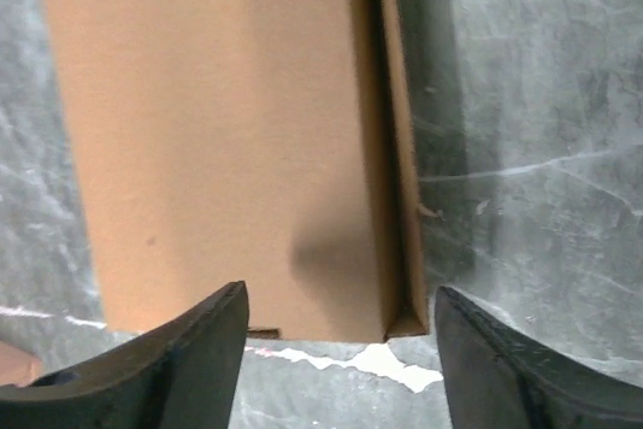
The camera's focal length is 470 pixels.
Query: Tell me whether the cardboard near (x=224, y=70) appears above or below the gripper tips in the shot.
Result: above
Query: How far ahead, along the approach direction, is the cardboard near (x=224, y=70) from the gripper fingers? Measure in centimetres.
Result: 6.5 cm
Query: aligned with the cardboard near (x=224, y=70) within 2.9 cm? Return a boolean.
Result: false
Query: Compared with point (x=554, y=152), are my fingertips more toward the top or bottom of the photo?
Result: bottom
